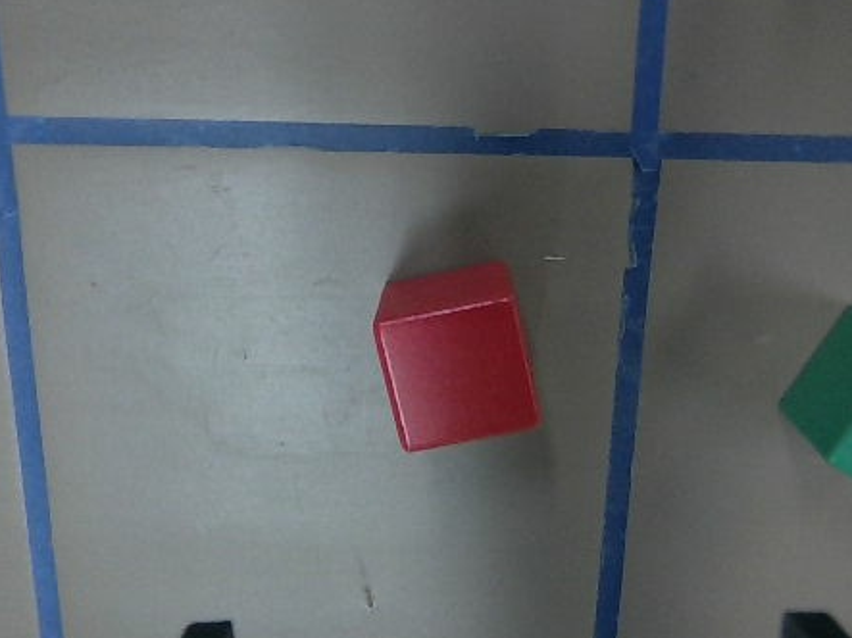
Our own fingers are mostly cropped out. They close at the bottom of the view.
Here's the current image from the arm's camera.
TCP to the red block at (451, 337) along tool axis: 13.9 cm
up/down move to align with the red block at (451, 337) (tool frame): 3.5 cm up
